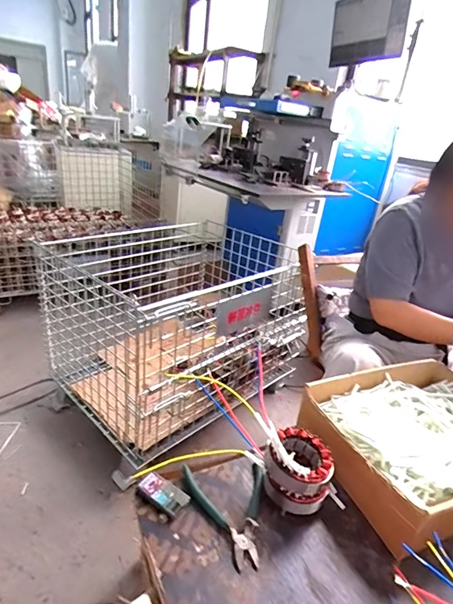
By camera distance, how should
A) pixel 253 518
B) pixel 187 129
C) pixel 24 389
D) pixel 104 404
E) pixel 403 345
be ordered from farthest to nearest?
1. pixel 187 129
2. pixel 24 389
3. pixel 104 404
4. pixel 403 345
5. pixel 253 518

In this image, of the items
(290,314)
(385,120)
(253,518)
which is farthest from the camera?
(385,120)

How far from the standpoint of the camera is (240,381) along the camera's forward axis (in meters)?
1.319

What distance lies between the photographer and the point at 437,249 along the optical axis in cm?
89.4

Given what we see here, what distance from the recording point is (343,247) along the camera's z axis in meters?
2.135

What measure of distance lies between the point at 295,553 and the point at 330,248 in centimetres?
182.8

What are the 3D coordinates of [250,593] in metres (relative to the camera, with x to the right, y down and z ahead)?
(0.026, 0.320, 0.413)

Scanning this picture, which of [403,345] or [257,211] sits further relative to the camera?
[257,211]

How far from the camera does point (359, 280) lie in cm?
102.0

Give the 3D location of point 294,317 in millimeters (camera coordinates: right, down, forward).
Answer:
(247, 55, 1379)

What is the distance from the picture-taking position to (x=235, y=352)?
1.231 meters

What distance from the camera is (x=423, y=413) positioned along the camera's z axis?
2.098ft

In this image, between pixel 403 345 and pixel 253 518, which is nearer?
pixel 253 518

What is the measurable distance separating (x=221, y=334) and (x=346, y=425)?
1.949 feet

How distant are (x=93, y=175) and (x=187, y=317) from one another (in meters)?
1.952

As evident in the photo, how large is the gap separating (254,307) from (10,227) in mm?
1514

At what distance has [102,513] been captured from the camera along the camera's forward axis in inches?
41.37

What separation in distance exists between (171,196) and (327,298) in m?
1.905

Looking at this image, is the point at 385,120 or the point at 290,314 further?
the point at 385,120

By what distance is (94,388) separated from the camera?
1187 mm

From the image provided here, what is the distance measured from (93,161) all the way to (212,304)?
1.950 meters

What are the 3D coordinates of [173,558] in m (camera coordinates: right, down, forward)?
(-0.061, 0.296, 0.434)

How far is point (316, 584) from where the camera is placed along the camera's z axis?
0.429m
